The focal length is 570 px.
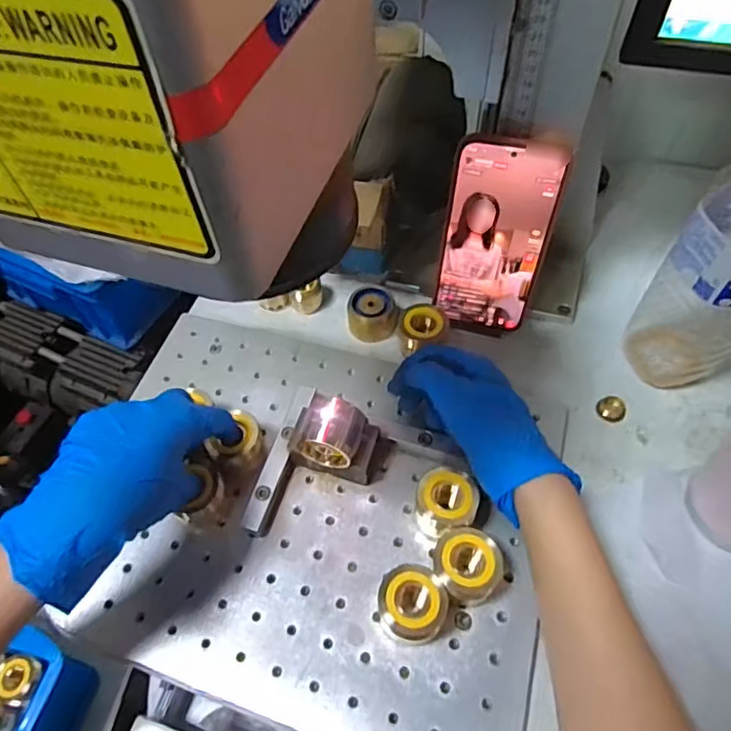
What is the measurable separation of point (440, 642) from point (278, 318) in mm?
294

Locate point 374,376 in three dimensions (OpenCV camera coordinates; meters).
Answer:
(0.006, 0.010, 0.479)

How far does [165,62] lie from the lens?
4.08 inches

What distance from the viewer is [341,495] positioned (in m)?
0.42

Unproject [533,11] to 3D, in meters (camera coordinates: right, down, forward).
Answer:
(0.096, -0.203, 0.330)

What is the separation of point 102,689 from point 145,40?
0.69 metres

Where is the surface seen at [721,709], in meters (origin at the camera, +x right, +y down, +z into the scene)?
(0.198, 0.192, 0.338)

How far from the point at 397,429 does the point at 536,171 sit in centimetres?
21.0

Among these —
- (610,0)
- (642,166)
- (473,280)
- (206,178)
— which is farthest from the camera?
(642,166)

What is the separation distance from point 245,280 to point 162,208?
0.03 m

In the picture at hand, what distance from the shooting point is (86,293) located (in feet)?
2.21

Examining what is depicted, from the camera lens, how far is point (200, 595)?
385mm

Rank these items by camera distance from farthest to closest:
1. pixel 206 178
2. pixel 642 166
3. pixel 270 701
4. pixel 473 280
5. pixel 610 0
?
pixel 642 166 → pixel 473 280 → pixel 270 701 → pixel 610 0 → pixel 206 178

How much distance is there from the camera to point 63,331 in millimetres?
825

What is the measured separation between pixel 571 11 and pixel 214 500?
1.219 ft

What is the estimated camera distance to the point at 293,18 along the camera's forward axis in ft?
0.45

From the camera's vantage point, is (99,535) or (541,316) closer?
(99,535)

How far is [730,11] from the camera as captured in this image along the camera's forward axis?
336 millimetres

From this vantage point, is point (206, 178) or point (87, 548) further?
point (87, 548)

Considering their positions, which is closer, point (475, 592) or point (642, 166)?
point (475, 592)

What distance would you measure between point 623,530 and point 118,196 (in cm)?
38.3

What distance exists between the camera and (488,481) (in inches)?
14.38

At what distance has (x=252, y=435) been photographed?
0.42 metres
